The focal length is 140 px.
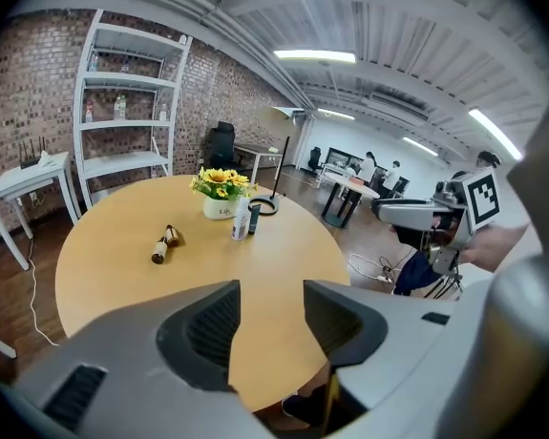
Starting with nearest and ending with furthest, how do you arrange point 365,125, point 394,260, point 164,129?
point 164,129 → point 394,260 → point 365,125

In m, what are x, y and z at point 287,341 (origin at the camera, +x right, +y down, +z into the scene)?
(0.029, 0.246, 0.246)

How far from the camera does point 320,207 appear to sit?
10.089ft

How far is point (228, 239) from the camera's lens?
0.444 meters

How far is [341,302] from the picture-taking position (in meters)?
0.076

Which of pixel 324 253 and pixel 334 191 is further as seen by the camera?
pixel 334 191

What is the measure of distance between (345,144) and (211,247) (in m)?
5.996

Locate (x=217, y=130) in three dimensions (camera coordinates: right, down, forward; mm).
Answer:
(-957, -1491, 2047)

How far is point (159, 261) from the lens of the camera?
288mm

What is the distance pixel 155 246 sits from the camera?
302 mm

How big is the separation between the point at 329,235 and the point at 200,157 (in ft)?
8.575

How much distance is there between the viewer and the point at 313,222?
692 millimetres

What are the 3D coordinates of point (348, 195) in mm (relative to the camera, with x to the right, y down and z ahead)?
(1367, -430, 2462)

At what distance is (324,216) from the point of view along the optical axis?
8.598ft

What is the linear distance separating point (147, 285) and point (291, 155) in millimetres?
6281

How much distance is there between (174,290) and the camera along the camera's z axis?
0.849ft

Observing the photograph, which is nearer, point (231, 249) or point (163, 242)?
point (163, 242)

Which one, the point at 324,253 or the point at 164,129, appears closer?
the point at 324,253

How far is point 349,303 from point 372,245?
274.4 centimetres

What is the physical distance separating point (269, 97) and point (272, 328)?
169.11 inches

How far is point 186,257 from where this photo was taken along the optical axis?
339mm

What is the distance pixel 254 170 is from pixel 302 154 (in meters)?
3.859

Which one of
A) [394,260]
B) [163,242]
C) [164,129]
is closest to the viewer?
[163,242]
